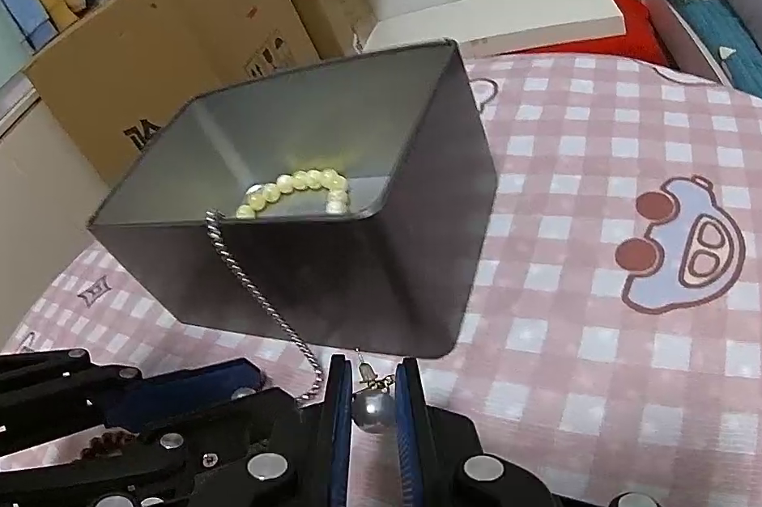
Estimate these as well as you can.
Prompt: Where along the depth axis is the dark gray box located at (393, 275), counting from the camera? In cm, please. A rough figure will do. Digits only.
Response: 13

